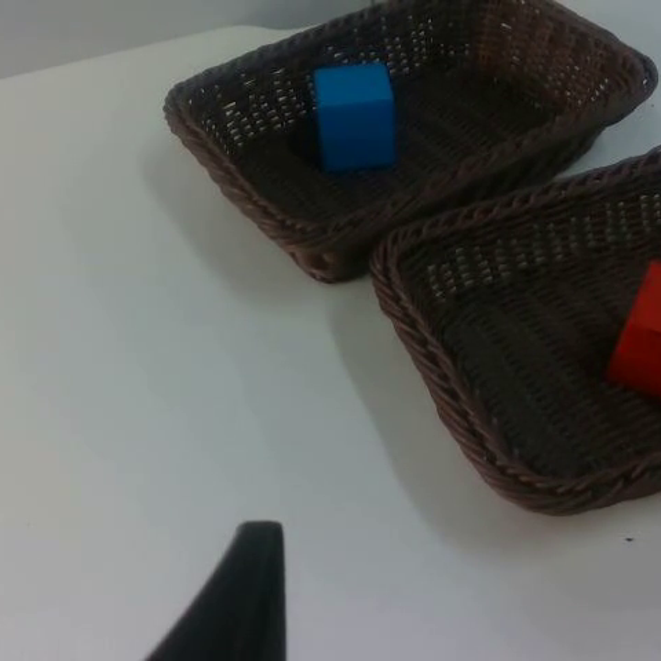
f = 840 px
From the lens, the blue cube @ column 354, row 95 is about 55 centimetres away.
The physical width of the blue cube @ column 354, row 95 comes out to 5 centimetres.
